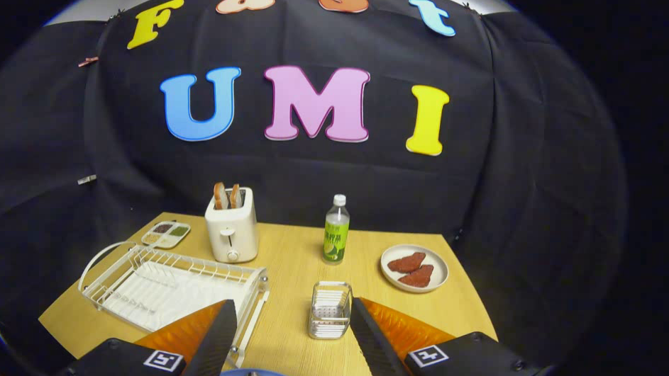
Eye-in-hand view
Q: The surface at <128, 134> vs the basket near <330, 310>, which is nearer the lens?
a: the surface at <128, 134> b: the basket near <330, 310>
A: b
Q: The green-labelled bottle near <336, 229> vs the surface at <370, 209>, which is nearer the lens?
a: the green-labelled bottle near <336, 229> b: the surface at <370, 209>
A: a
Q: The surface at <235, 119> vs the white toaster near <232, 234>, which is nearer the lens?
a: the white toaster near <232, 234> b: the surface at <235, 119>
A: a
Q: The surface at <176, 92> vs the surface at <285, 299>, which is nearer the lens?
a: the surface at <176, 92> b: the surface at <285, 299>
A: b
Q: The surface at <98, 243> vs the dish rack near <168, 287>, which is nearer the lens?
a: the dish rack near <168, 287> b: the surface at <98, 243>
A: a
Q: What's the depth to the surface at <131, 346>?
a: 13.1cm b: 4.1cm c: 2.3cm d: 7.3cm
A: b
Q: Please compute the straight-line distance between the basket near <330, 310> and the green-labelled bottle near <336, 229>.
a: 44.5cm b: 22.1cm c: 11.0cm
A: b
Q: how far apart the white toaster near <232, 234> and the dish rack near <168, 287>
a: 46.4cm b: 22.9cm
A: b
